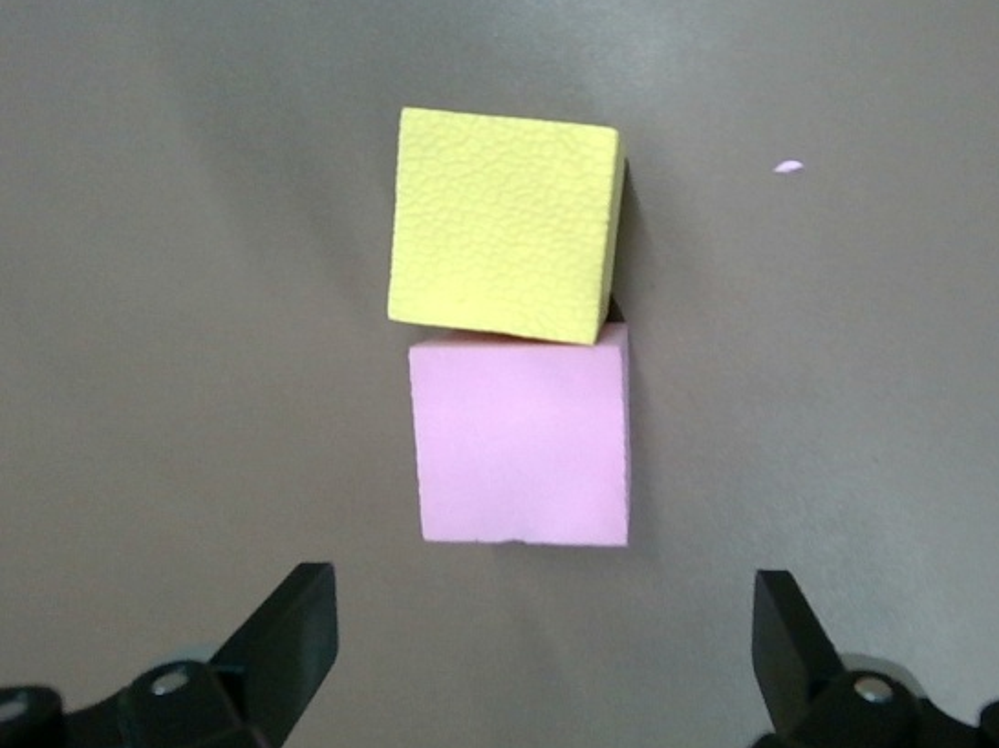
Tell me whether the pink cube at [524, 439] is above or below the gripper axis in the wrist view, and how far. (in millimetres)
Up 28 millimeters

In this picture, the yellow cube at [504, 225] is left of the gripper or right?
Left

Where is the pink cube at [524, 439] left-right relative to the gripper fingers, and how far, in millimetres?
Left 9 millimeters

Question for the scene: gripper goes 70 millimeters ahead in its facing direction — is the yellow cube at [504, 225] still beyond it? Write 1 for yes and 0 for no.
0

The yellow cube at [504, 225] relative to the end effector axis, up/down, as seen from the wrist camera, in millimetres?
Up 90 millimeters

